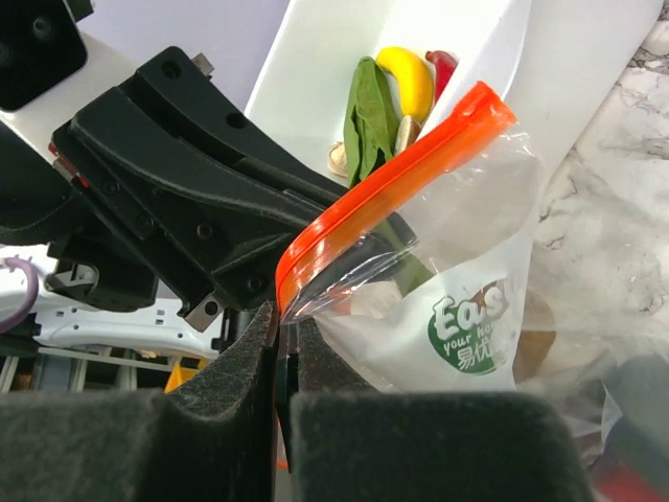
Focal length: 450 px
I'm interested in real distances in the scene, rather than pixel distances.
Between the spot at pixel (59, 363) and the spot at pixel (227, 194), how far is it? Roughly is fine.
about 2940mm

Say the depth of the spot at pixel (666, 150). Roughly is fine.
about 307mm

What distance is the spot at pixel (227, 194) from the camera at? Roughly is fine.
about 151mm

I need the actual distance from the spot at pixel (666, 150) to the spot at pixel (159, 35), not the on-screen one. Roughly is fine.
about 575mm

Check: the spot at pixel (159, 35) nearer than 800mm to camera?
yes

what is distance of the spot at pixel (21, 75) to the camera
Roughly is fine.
about 156mm

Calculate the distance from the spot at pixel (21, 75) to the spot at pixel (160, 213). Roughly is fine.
about 69mm

